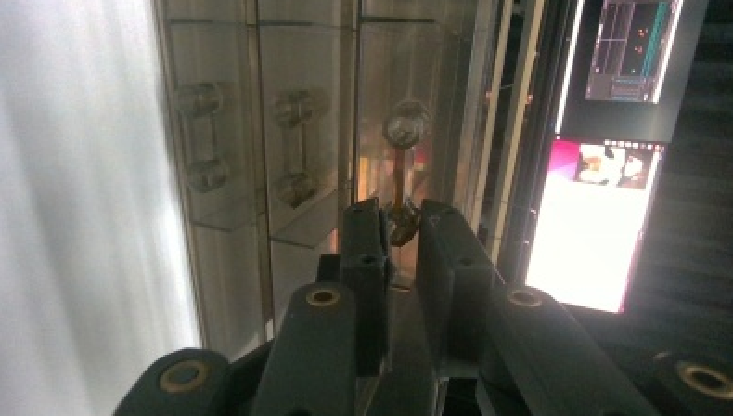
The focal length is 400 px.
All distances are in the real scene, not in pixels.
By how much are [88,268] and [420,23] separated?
117 millimetres

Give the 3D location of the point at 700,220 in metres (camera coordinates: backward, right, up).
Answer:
(-1.695, 1.395, -0.051)

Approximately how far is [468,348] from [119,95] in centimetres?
12.1

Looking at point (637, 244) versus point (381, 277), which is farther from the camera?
point (637, 244)

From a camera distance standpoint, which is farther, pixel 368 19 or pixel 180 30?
pixel 180 30

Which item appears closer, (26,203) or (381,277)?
(381,277)

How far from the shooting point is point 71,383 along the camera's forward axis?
0.121m

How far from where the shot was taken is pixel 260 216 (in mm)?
142

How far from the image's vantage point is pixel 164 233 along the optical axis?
0.146 metres

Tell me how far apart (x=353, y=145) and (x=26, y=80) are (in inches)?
3.25

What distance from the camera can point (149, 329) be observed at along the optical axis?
14.6 cm

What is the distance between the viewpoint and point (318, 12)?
0.113m

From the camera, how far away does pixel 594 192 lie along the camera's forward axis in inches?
60.95

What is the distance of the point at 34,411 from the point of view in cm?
11.2

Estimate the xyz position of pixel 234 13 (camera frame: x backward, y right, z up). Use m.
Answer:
(-0.120, -0.039, 0.058)

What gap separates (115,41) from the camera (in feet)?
0.387

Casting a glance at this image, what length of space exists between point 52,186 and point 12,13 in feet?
0.138

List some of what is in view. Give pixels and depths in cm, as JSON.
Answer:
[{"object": "drawer handle", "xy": [399, 177], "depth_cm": 10.5}]
